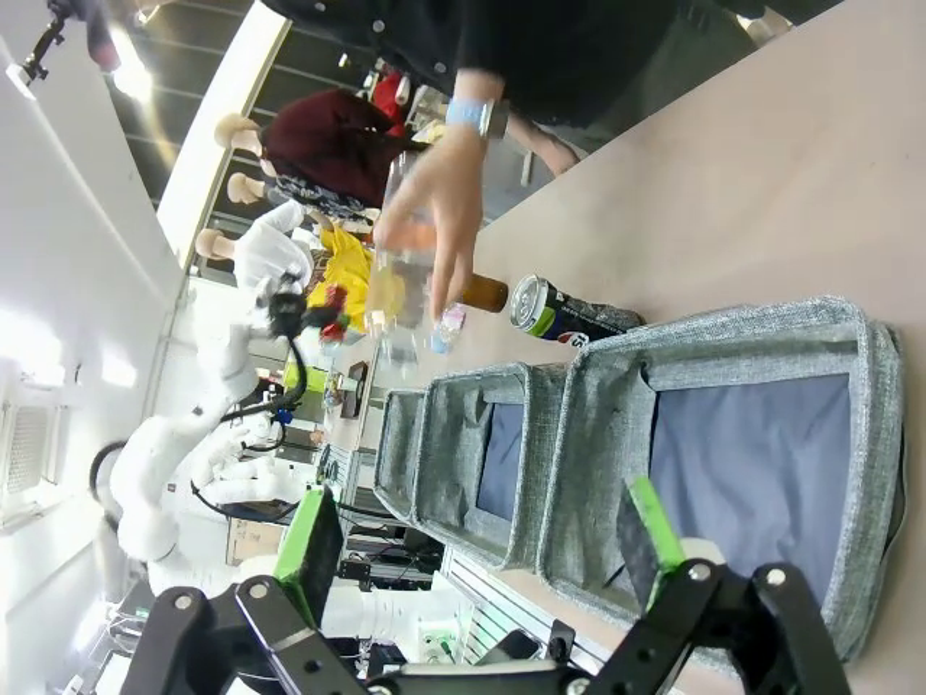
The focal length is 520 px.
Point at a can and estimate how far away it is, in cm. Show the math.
Pixel: (544, 312)
Opposite edges: (565, 342), (581, 300)
Span in the image = √((581 - 565)² + (342 - 300)²) = 45 px
Real span ≈ 4.4 cm
Distance from the camera = focal length × real span / span in the image = 520 × 4.4 / 45 = 50.8 cm
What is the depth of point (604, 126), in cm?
70.5
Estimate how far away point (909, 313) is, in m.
0.25
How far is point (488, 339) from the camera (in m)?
0.88
